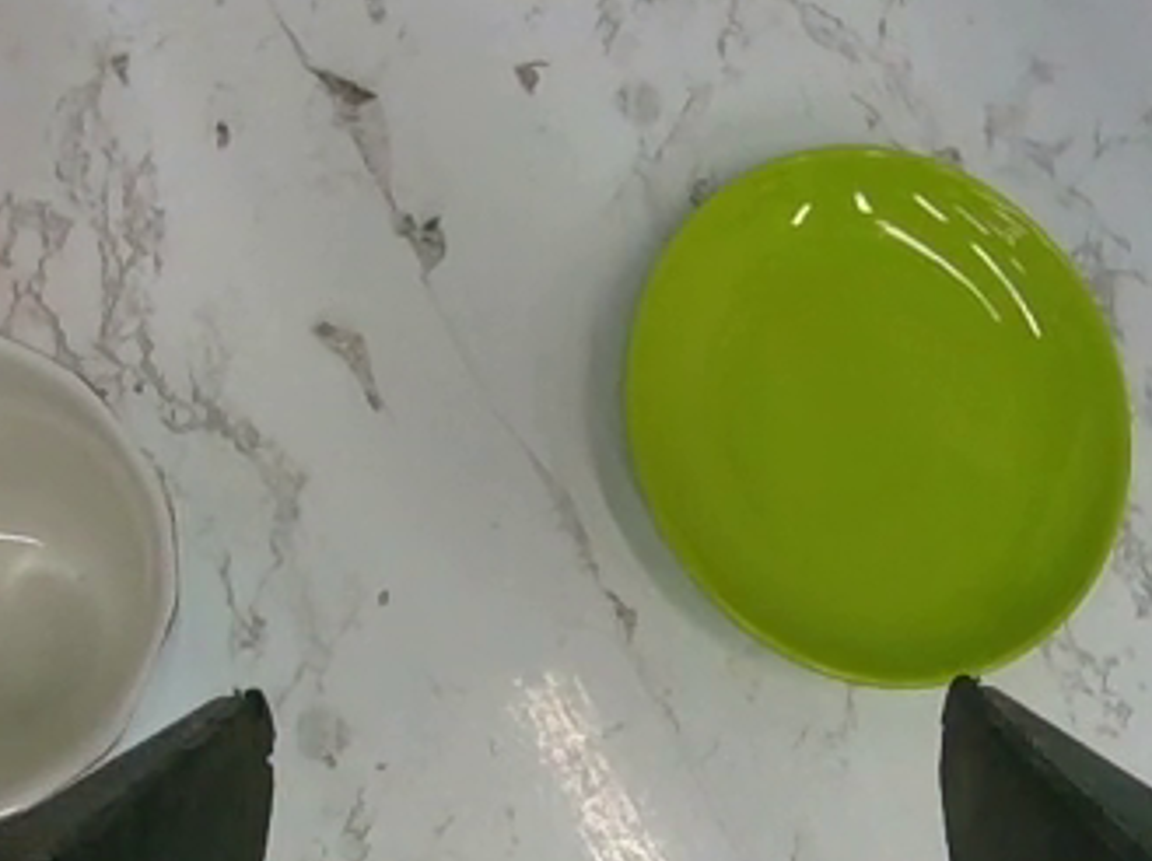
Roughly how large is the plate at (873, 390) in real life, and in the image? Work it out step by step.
Physical size ≈ 14.9 cm
Edges: (878, 152), (878, 684)
Size in the image = 684 - 152 = 532 px
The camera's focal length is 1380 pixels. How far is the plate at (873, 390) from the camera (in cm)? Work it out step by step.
Distance from the camera = focal length · physical size / size in the image = 1380 · 14.9 / 532 = 38.7 cm
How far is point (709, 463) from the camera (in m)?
0.37
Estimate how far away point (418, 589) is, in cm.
34.9
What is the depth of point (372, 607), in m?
0.34
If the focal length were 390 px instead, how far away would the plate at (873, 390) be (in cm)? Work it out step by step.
Distance from the camera = focal length · physical size / size in the image = 390 · 14.9 / 532 = 10.9 cm
